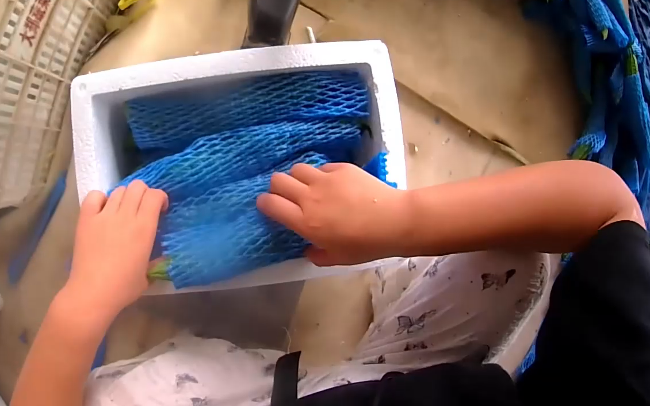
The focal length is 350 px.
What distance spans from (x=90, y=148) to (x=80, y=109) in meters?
0.04

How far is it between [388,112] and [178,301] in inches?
17.03

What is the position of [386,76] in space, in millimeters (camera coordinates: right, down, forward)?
(68, -128, 349)

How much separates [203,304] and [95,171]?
31.5 cm

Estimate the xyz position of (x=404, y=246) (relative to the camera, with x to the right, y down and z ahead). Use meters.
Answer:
(0.066, 0.035, 0.283)

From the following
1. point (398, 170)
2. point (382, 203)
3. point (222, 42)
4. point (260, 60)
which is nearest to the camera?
point (382, 203)

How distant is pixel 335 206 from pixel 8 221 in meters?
0.58

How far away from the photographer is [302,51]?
328 millimetres

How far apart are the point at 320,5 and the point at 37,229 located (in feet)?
2.07

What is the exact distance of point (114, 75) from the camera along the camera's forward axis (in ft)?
0.93

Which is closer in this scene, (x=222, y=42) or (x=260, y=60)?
(x=260, y=60)

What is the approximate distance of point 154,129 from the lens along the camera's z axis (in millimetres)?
330

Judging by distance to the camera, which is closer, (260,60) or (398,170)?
(260,60)

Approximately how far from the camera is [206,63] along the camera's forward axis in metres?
0.30

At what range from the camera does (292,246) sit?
1.076ft

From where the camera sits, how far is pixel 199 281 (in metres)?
0.29

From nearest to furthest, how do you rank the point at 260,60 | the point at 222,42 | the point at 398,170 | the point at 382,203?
the point at 382,203 → the point at 260,60 → the point at 398,170 → the point at 222,42

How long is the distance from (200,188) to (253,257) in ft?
0.29

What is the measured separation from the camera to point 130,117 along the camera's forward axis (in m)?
0.33

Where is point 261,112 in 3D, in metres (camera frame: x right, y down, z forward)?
(-0.063, -0.091, 0.344)

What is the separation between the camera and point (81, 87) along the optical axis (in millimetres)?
275

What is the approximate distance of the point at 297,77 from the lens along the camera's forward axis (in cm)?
34.4
